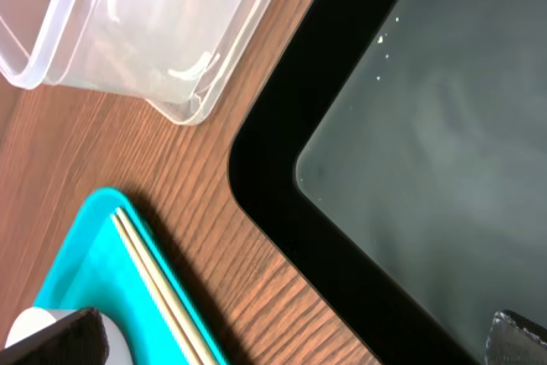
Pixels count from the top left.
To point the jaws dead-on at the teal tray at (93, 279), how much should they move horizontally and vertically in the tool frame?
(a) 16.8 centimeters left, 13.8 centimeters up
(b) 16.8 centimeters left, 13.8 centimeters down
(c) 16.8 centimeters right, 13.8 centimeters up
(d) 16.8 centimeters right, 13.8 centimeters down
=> b
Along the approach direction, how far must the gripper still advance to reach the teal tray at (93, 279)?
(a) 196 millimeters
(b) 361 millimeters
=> a
